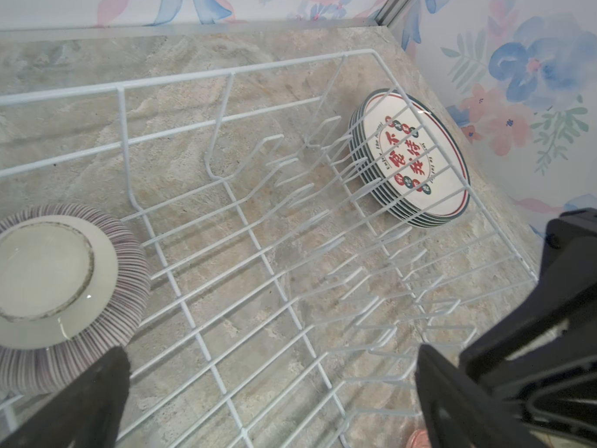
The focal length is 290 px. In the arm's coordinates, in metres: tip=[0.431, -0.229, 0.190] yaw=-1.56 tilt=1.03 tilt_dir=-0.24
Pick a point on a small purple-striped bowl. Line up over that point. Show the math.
Small purple-striped bowl: pixel (42, 286)
Where the gripper would land: (186, 368)
Offset right in the picture ≈ -0.091 m
Offset up in the picture ≈ 0.035 m
Picture right, in the arm's axes = (cos(yaw), sin(yaw)) = (cos(-1.56), sin(-1.56)) = (0.011, -1.000)
Picture up, in the arm's axes = (-sin(yaw), cos(yaw)) = (1.000, 0.011)
Move = offset right × picture right + offset up × picture up = -0.091 × (0.011, -1.000) + 0.035 × (1.000, 0.011) = (0.034, 0.091) m
New position = tip + move = (0.431, -0.229) + (0.034, 0.091) = (0.465, -0.138) m
Length of the move = √(0.034² + 0.091²) = 0.097 m
Lined up to begin with (within 0.02 m)? 0.097 ≥ 0.02, so no
